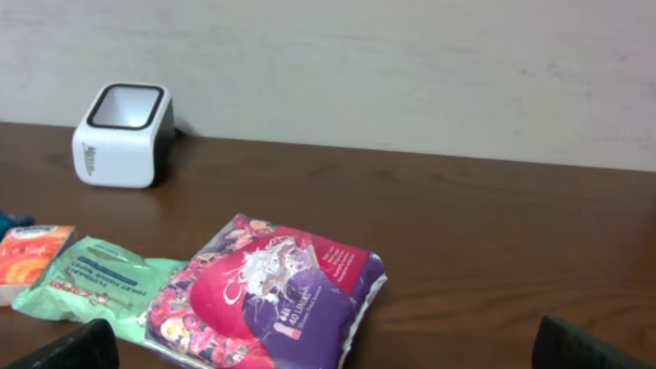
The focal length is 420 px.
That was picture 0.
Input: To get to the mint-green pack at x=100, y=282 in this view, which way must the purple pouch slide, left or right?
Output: left
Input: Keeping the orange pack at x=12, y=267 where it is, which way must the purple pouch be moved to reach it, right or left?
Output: left
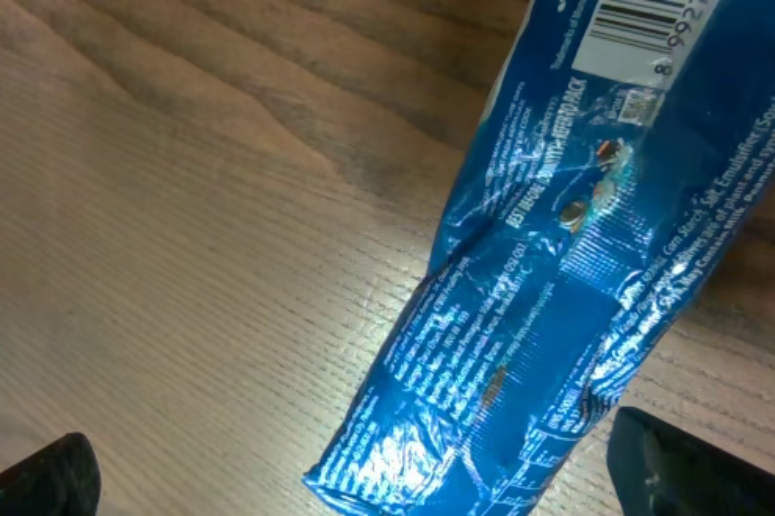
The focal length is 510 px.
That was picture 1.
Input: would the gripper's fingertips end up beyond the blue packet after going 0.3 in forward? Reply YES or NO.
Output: NO
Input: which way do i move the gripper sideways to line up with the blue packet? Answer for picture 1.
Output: right
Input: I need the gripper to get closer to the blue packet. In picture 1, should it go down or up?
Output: up
